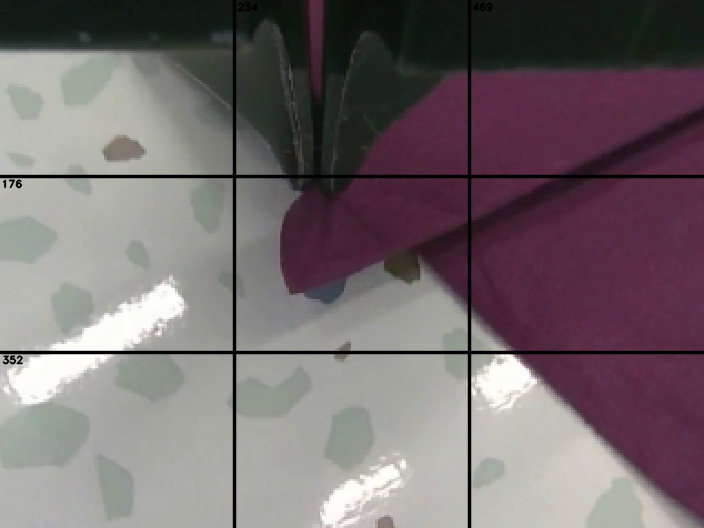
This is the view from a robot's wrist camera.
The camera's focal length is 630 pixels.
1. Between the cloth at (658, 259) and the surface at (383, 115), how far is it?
10.3cm
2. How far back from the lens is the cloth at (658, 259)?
16.5cm
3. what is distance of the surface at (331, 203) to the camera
16.2cm
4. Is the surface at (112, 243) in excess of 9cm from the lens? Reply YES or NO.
YES
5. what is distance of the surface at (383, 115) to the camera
9.7cm
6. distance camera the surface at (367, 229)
16.0cm
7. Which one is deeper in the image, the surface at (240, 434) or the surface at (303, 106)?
the surface at (240, 434)
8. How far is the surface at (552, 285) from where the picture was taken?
16.0cm
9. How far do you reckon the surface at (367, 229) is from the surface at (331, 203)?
1.1cm
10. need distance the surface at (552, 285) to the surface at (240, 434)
8.4cm
